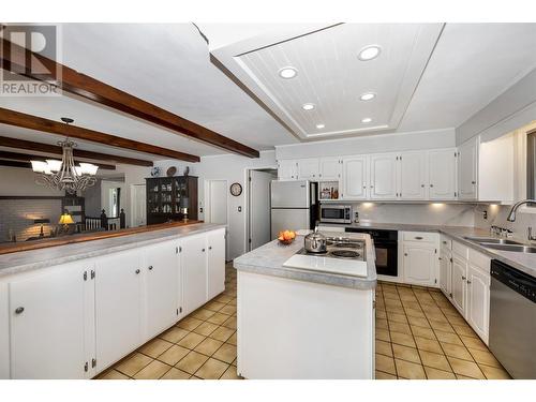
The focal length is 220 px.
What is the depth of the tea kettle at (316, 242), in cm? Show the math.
Edge pixels: (316, 226), (316, 253)
Real size ≈ 22.4 cm
Size in pixels = 253 - 226 = 27 px
Distance from the camera = focal length · real size / size in pixels = 220 · 22.4 / 27 = 182.5 cm
